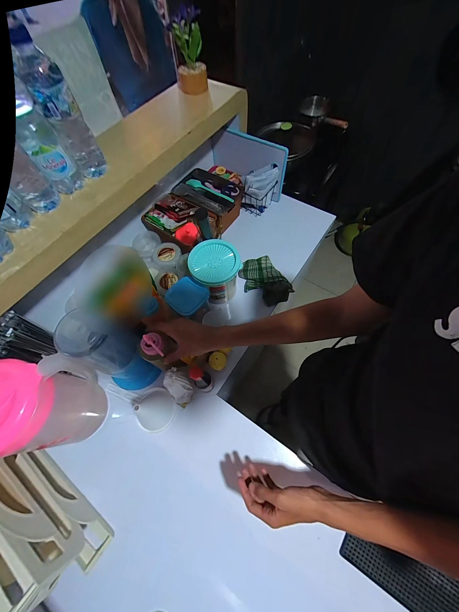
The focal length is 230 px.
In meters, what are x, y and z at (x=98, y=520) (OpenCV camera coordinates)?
(-0.276, 0.454, 0.483)

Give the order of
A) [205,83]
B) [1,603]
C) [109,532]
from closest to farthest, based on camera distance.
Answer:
[1,603] → [109,532] → [205,83]

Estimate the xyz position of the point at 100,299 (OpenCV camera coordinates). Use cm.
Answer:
(-24.8, -1.1, 44.4)

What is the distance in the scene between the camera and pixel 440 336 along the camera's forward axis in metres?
0.21

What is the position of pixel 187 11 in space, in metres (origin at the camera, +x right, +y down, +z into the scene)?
(-0.097, -0.682, 0.549)

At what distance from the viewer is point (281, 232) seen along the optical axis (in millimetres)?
917

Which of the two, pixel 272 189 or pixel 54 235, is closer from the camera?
pixel 54 235

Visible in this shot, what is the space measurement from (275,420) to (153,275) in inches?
38.28

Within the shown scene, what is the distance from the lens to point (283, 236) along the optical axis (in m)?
0.93

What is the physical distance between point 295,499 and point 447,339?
1.055ft

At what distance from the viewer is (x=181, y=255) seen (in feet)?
2.35

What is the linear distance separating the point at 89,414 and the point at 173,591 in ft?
1.29

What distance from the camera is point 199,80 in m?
0.63

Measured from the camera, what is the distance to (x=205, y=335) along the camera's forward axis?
452 millimetres

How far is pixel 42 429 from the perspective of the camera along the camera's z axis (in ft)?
1.48

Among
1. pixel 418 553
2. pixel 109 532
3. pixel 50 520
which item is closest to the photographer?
pixel 418 553

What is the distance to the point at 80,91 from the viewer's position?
58.1cm

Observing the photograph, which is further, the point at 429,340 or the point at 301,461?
the point at 301,461

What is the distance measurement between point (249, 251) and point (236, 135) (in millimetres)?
399

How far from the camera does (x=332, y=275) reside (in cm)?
155.4

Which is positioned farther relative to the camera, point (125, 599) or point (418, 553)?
point (125, 599)

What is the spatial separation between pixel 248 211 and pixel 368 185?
2.927 feet

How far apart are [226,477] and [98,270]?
668 millimetres
